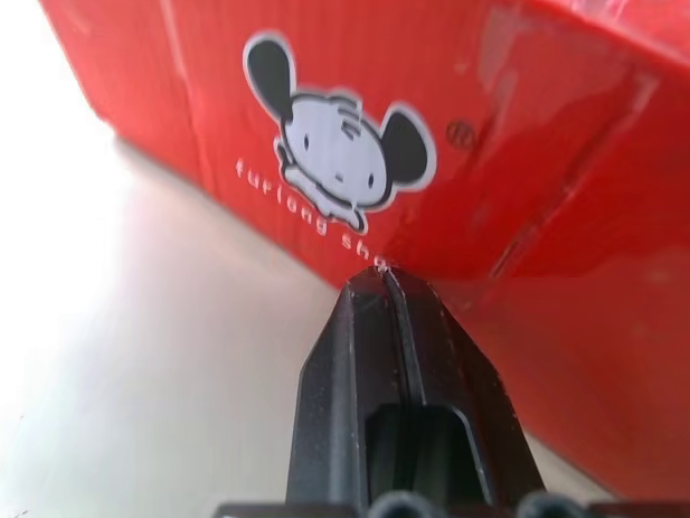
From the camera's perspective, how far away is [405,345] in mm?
67

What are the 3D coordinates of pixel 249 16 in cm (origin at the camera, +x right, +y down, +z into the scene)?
(-1.5, -3.9, 7.2)

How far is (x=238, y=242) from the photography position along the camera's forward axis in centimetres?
12.9

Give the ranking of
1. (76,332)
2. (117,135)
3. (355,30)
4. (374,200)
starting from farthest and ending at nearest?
(117,135) > (76,332) > (374,200) > (355,30)

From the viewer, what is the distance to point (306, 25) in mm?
67

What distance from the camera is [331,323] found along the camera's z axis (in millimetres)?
73

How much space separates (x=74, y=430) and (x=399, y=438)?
0.271ft

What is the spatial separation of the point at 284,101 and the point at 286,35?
12 mm

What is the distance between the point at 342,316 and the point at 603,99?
47 mm

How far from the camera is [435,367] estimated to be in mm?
62

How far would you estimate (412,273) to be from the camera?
0.299 ft

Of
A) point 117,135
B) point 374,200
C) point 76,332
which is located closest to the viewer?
point 374,200

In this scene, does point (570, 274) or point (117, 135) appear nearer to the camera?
point (570, 274)

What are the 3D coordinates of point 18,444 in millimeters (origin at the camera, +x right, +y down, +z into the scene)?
(-73, 42, 98)

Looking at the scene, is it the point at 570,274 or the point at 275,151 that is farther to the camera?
the point at 275,151

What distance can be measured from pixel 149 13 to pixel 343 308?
6.9cm

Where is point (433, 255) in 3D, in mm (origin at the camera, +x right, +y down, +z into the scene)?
(17, -1, 84)

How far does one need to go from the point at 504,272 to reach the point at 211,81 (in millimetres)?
67

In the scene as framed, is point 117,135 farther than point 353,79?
Yes

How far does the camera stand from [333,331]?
71 mm

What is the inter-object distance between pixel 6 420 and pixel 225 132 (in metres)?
0.083

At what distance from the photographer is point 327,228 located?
99 millimetres

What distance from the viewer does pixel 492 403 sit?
6.1cm
